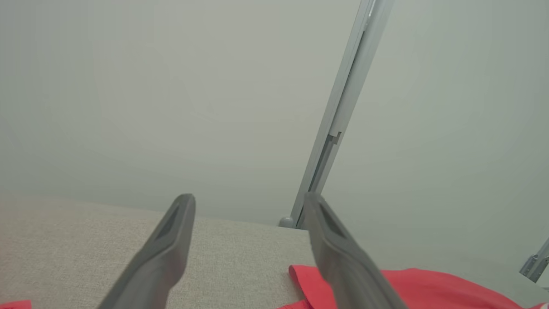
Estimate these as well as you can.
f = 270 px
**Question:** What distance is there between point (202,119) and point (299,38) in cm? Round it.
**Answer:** 27

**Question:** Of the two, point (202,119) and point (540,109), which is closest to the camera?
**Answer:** point (202,119)

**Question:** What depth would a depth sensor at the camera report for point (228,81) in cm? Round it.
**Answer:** 60

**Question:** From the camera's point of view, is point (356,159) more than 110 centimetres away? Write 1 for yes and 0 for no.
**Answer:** 0

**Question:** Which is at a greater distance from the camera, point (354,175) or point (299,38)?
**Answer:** point (354,175)

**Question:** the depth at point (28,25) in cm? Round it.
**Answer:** 48

